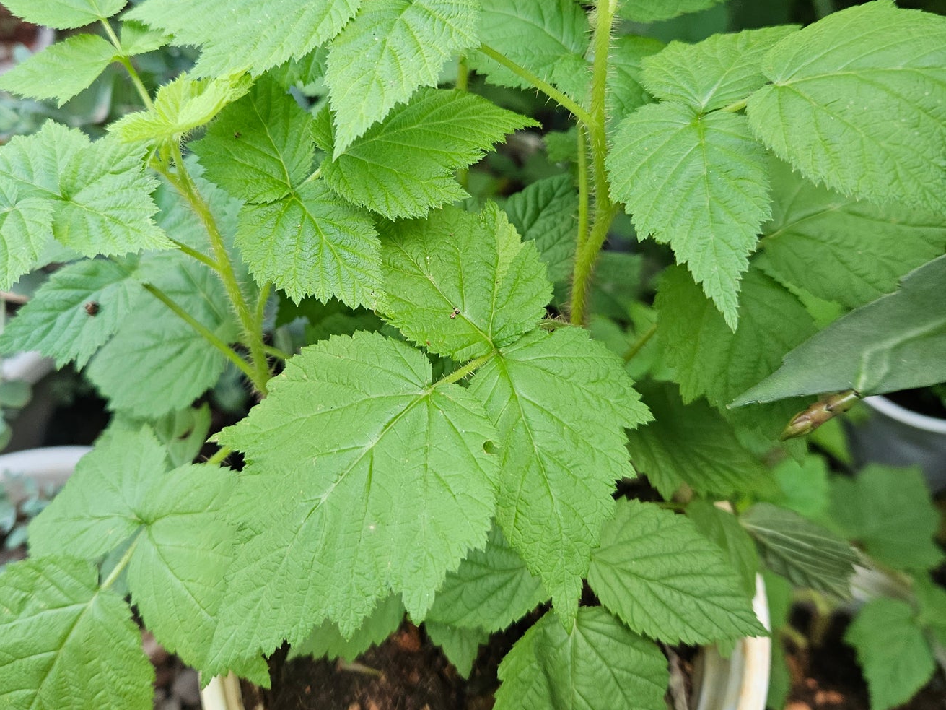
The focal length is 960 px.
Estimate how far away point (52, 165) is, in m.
0.287
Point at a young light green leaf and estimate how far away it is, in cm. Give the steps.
Pixel: (357, 488)
Edge pixels: (221, 667), (426, 357)
Size in the image = √((426 − 221)² + (667 − 357)²) = 372 px
Real size ≈ 10.3 cm
Distance from the camera = focal length × real size / size in the image = 960 × 10.3 / 372 = 26.6 cm
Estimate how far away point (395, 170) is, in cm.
28.3
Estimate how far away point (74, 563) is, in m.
0.315
